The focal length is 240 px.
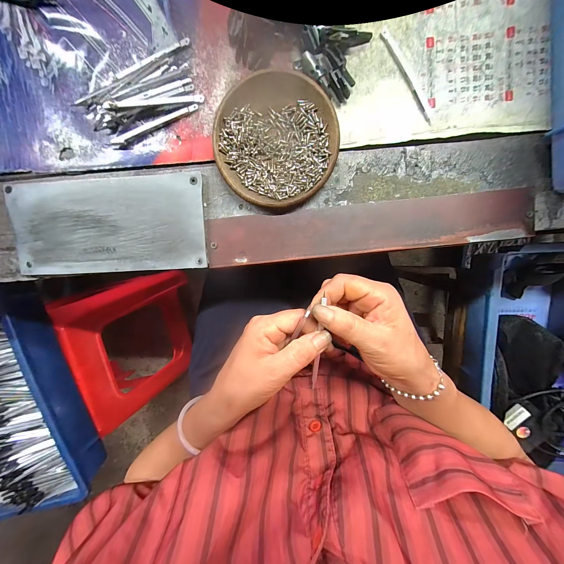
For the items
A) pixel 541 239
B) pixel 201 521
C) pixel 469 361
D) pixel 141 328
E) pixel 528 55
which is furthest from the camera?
pixel 141 328

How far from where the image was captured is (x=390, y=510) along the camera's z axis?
0.183 meters

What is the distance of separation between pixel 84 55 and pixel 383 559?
477 mm

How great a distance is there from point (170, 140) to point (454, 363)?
1.887ft

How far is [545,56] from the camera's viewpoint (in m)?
0.221

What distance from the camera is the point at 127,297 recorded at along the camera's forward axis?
0.612 meters

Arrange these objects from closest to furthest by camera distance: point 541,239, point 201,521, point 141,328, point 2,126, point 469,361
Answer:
point 201,521
point 2,126
point 541,239
point 469,361
point 141,328

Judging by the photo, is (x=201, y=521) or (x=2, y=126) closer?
(x=201, y=521)

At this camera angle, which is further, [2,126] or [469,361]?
[469,361]

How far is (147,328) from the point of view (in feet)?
2.840

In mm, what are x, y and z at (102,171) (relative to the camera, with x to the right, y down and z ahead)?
(-184, -113, 247)

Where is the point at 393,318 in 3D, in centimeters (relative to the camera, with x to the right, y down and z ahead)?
(9.4, 3.0, 20.3)

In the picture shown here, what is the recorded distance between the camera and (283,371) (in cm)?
19.7

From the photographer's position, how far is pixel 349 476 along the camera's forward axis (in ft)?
0.654

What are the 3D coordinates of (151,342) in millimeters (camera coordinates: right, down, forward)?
(-486, 226, 900)

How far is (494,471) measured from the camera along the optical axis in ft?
0.640

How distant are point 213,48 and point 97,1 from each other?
116mm

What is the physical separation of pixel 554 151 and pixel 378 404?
1.013 feet

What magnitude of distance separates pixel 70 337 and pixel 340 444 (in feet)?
1.689

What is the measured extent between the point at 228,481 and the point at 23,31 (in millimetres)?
453

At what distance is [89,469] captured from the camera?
43.3 cm

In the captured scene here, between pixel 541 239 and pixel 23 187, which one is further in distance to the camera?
pixel 541 239

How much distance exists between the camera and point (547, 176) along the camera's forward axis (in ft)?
0.764
